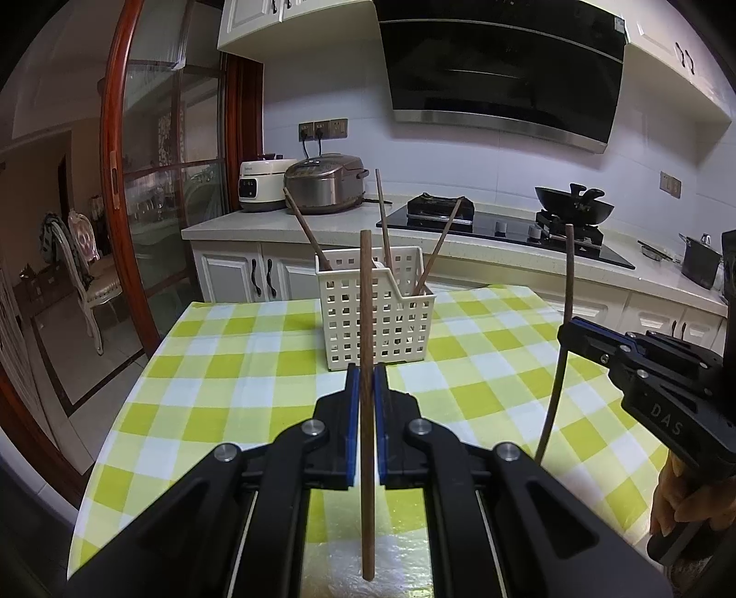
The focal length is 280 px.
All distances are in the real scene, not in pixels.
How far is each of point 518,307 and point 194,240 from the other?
1087mm

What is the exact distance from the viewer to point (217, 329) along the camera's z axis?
46.9 cm

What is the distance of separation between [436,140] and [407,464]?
4.069 feet

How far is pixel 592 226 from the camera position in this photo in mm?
689

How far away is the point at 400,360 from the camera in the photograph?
1.287 feet

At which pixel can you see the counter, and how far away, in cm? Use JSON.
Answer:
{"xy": [459, 243], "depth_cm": 63.1}

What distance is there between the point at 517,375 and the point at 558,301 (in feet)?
1.309

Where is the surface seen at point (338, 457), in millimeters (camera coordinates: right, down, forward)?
(-8, 43, 70)

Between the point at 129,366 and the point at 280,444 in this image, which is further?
the point at 129,366

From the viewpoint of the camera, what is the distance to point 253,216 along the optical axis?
102.2 cm

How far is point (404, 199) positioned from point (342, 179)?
1.126 feet

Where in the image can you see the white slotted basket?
(375, 318)

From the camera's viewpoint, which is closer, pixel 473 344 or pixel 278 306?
pixel 473 344

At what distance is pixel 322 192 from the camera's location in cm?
90.7

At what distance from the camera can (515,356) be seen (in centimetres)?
40.2

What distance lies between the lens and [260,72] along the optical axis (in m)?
1.051

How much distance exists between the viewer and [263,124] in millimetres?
1212

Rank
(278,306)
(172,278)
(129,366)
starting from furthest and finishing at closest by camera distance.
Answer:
1. (129,366)
2. (172,278)
3. (278,306)

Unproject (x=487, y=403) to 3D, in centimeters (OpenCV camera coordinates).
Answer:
(15.2, 12.7, 32.0)
